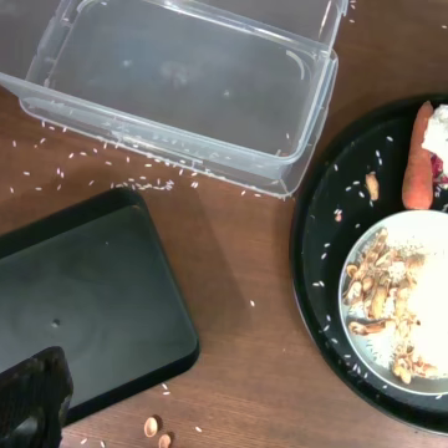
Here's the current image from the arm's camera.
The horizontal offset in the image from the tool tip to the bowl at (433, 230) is 174 millimeters to the right.
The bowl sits 429 millimeters from the camera.
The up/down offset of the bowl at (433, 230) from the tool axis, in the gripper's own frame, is 123 millimeters down.
